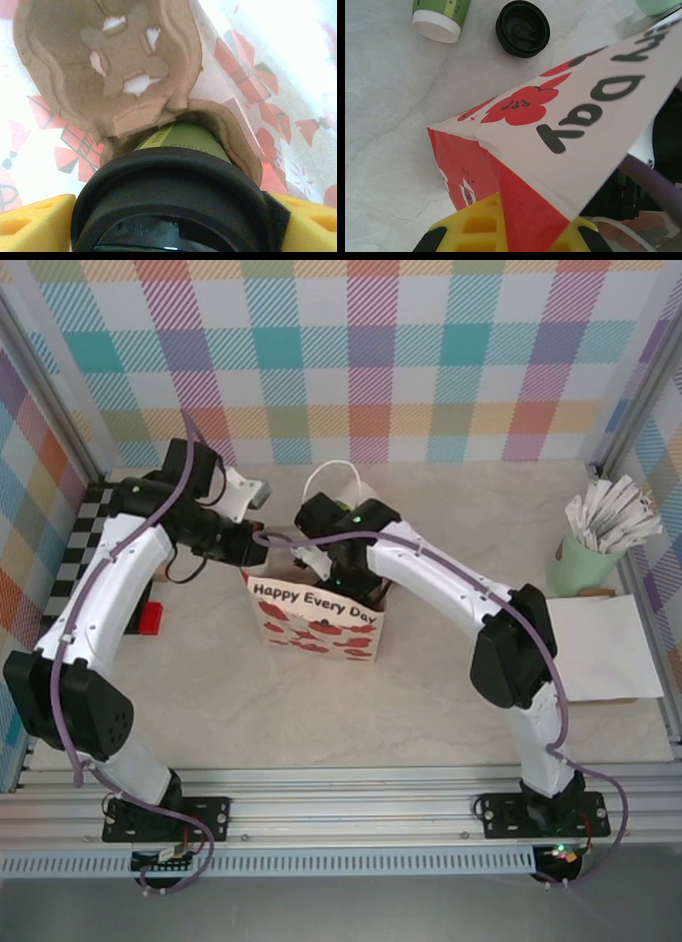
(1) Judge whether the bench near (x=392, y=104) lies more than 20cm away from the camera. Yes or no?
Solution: Yes.
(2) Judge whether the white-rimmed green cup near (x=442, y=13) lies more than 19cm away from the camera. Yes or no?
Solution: Yes.
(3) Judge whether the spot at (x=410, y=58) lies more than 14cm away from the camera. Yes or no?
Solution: Yes.
